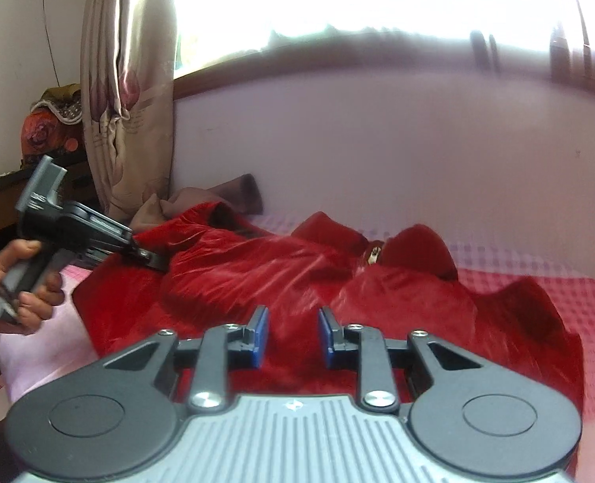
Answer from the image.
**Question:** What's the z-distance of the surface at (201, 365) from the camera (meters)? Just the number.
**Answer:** 0.069

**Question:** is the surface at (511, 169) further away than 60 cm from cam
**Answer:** No

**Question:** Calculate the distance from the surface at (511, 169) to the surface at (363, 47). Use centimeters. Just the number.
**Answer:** 33.5

